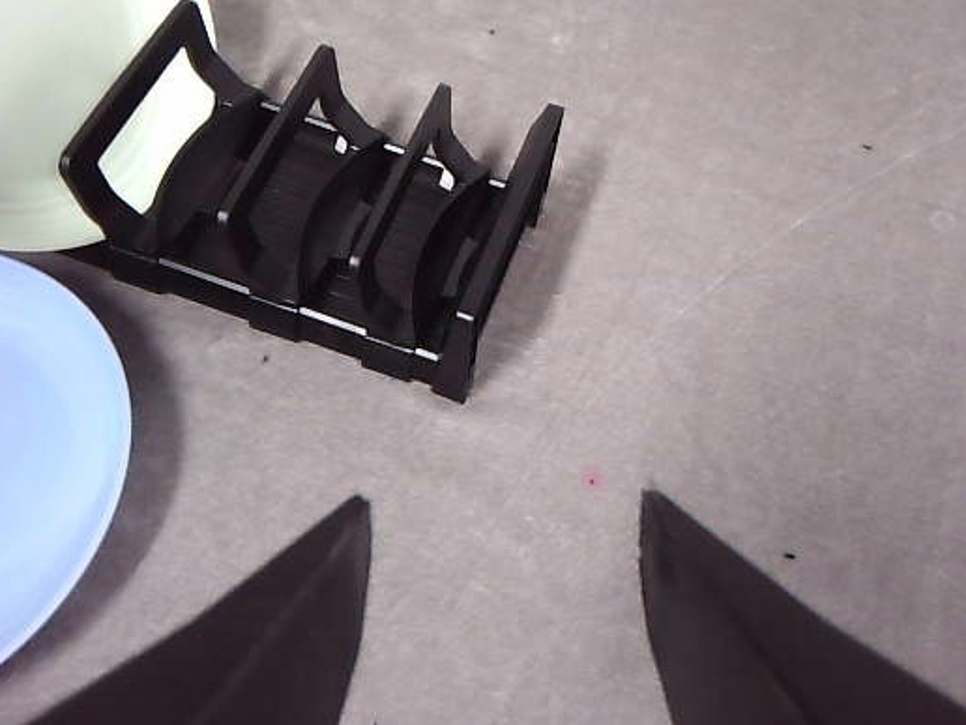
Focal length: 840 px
Ignoring sideways offset, the black rack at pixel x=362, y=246 is ahead of the fingertips along the tool axis by 21.6 centimetres.
The forward offset of the blue plate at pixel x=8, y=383 from the gripper's fingertips along the gripper's pointing direction is 22.6 centimetres.
The sideways correction needed to align the end effector with the black rack is 5.6 centimetres to the left.
With respect to the gripper tips, the lateral displacement of the blue plate is 21.3 centimetres to the left.
